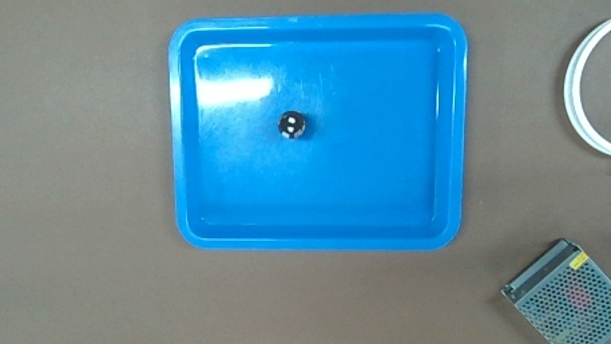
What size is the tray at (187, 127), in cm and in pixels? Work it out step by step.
Actual size: about 33.6 cm
Opposite edges: (173, 132), (464, 132)
Apparent size = 464 - 173 = 291 px
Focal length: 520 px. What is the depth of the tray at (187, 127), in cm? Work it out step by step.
Depth = focal length * actual size / apparent size = 520 * 33.6 / 291 = 60.0 cm
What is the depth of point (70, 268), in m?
0.672
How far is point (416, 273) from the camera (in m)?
0.648
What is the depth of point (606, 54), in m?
0.588
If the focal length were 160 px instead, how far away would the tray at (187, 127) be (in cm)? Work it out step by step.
Depth = focal length * actual size / apparent size = 160 * 33.6 / 291 = 18.5 cm
